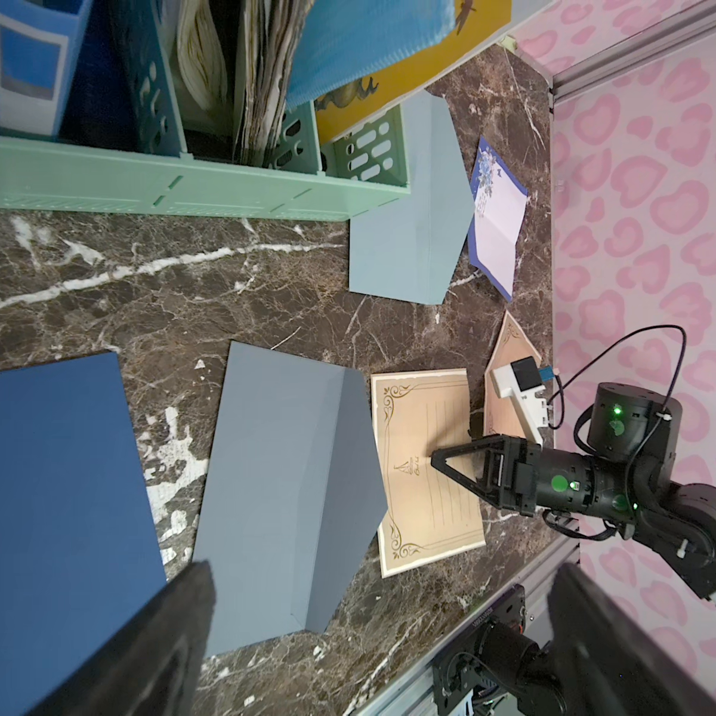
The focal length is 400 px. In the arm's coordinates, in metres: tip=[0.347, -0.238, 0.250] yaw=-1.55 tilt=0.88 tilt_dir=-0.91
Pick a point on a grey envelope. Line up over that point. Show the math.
Grey envelope: at (294, 505)
Spot straight below the gripper: (132, 443)
Offset right in the picture ≈ 0.121 m
Offset up in the picture ≈ -0.067 m
Picture right, in the arm's axes = (cos(yaw), sin(yaw)) = (cos(-1.55), sin(-1.55)) = (0.021, -1.000)
Picture up, in the arm's axes = (-sin(yaw), cos(yaw)) = (1.000, 0.021)
Move = offset right × picture right + offset up × picture up = 0.121 × (0.021, -1.000) + (-0.067) × (1.000, 0.021) = (-0.064, -0.122) m
Goal = tip + move = (0.347, -0.238) + (-0.064, -0.122) = (0.283, -0.360) m
Distance to move = √((-0.064)² + (-0.122)²) = 0.138 m
Lined up before moving (within 0.02 m)? 0.138 ≥ 0.02, so no
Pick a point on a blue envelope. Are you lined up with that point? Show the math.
Blue envelope: at (405, 240)
Spot straight below the gripper: (132, 443)
Offset right in the picture ≈ 0.243 m
Offset up in the picture ≈ 0.167 m
Picture right, in the arm's axes = (cos(yaw), sin(yaw)) = (cos(-1.55), sin(-1.55)) = (0.021, -1.000)
Picture up, in the arm's axes = (-sin(yaw), cos(yaw)) = (1.000, 0.021)
Move = offset right × picture right + offset up × picture up = 0.243 × (0.021, -1.000) + 0.167 × (1.000, 0.021) = (0.172, -0.239) m
Goal = tip + move = (0.347, -0.238) + (0.172, -0.239) = (0.519, -0.477) m
Distance to move = √(0.172² + (-0.239)²) = 0.294 m
Lined up (within 0.02 m)? 0.294 ≥ 0.02, so no
